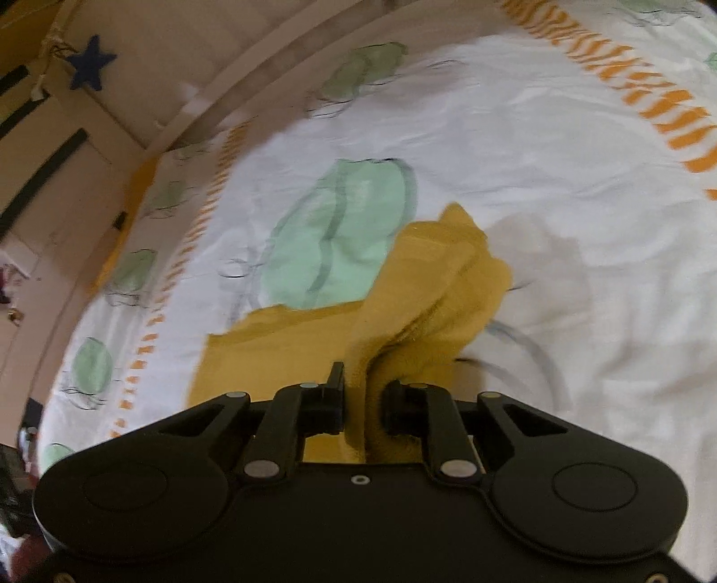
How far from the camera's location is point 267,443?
0.211ft

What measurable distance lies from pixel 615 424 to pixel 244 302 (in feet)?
1.306

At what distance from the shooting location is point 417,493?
0.052 meters

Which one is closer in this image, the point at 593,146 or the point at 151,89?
the point at 593,146

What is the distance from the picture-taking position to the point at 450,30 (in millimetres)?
528

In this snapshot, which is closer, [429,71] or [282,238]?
[282,238]

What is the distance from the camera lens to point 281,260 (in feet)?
1.303

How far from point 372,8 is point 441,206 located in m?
0.797

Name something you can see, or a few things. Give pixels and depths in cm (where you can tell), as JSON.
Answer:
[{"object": "dark blue star", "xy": [92, 63]}, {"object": "garment", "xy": [430, 287], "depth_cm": 13.2}]

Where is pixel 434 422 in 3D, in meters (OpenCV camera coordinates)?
(0.017, 0.031, 0.074)

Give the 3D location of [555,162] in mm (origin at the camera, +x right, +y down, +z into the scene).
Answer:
(163, -110, 232)

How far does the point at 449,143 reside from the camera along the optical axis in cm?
32.6

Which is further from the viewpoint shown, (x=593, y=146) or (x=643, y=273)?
(x=593, y=146)

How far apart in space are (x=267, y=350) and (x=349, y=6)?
0.878 m

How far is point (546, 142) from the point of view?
0.818 ft

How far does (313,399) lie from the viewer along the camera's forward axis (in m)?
0.097

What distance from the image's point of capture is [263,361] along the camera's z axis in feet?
0.993

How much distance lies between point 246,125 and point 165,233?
38.5 centimetres
